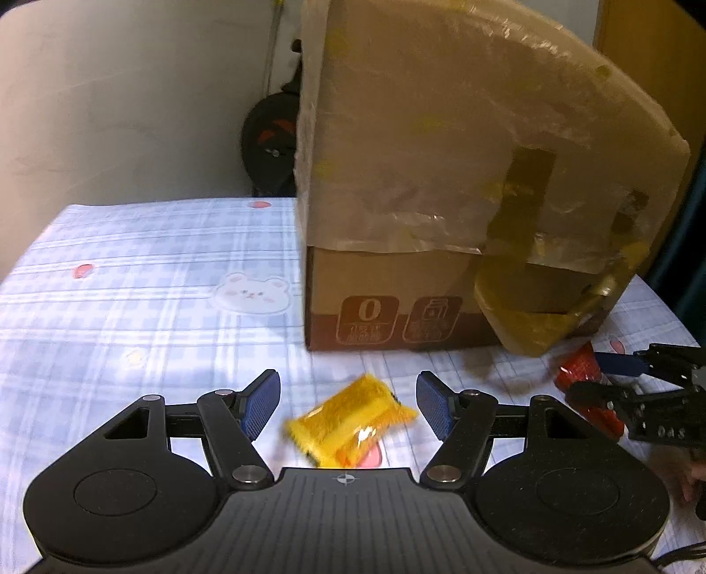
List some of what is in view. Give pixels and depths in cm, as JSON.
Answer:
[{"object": "tablecloth", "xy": [133, 282], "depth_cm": 25.2}, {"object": "yellow packet", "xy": [353, 420], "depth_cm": 17.7}]

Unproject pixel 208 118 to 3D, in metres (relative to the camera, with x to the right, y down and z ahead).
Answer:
(-0.511, -0.648, 1.000)

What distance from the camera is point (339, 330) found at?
0.211 meters

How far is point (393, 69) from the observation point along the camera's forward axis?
110 millimetres

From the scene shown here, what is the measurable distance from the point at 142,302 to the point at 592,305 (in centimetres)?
34.8

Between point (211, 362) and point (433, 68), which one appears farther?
point (211, 362)

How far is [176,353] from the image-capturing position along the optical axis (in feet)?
0.675

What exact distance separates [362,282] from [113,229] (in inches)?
12.76

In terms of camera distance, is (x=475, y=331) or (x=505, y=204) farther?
(x=475, y=331)

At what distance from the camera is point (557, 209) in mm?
162

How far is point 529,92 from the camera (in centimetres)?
11.6

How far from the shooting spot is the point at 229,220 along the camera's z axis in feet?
1.147

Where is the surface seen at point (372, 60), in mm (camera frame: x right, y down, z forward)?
(9, -93, 107)

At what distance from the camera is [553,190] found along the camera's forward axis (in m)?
0.154

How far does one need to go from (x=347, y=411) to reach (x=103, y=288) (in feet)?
0.797

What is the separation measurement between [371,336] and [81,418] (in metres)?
0.207

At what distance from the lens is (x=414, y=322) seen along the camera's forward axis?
0.704 feet

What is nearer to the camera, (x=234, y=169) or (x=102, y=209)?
(x=102, y=209)
